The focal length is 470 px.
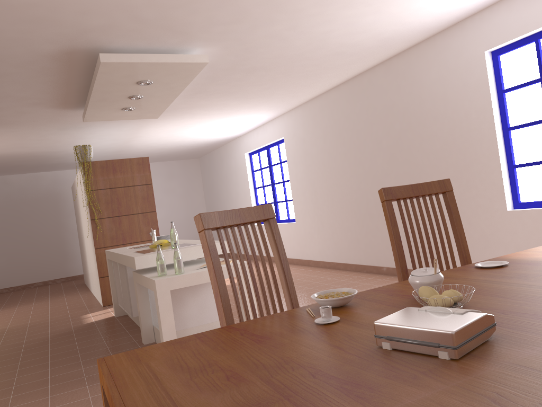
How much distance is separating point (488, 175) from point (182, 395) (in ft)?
13.5

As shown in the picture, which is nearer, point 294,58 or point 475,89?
point 475,89

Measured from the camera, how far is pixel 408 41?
4736mm

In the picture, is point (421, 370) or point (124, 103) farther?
point (124, 103)

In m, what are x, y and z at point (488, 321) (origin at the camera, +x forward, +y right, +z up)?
(0.90, 0.42, -0.23)

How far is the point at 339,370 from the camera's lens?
86 centimetres

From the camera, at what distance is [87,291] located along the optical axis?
8345 mm

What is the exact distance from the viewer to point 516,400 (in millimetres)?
650

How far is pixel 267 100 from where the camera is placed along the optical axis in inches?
258

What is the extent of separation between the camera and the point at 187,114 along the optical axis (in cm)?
666

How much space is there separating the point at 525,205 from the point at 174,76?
335 cm

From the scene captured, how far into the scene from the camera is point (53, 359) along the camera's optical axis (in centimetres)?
407

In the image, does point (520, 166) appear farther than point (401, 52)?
No

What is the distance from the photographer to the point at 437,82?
15.5 ft

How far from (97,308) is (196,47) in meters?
4.01

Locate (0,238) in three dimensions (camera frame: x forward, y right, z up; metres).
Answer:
(10.05, -5.78, -0.74)

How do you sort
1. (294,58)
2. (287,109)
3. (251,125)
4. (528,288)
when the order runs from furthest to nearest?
(251,125) → (287,109) → (294,58) → (528,288)

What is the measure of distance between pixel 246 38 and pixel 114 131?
3816mm

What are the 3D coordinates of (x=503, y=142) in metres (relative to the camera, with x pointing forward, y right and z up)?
(4.22, 2.09, 0.55)

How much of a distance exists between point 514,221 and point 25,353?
15.2 feet

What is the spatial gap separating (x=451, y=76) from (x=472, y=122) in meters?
0.52

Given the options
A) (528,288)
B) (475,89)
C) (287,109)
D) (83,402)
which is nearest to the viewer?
(528,288)

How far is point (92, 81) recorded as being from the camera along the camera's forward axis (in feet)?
14.2
